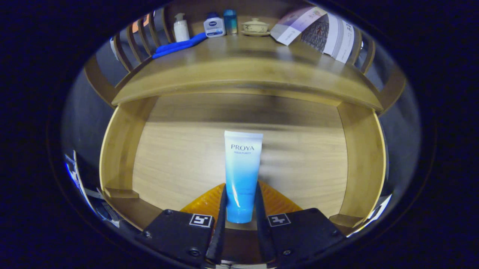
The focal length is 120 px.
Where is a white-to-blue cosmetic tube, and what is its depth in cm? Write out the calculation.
Position in the image: (242, 168)
Opposite edges: (225, 176), (257, 179)
Span in the image = sqrt((257 - 225)^2 + (179 - 176)^2) = 32 px
True span ≈ 3.5 cm
Distance from the camera = focal length * true span / span in the image = 120 * 3.5 / 32 = 13.1 cm
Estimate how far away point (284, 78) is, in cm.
11.5
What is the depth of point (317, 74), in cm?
12.0
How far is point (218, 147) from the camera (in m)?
0.202
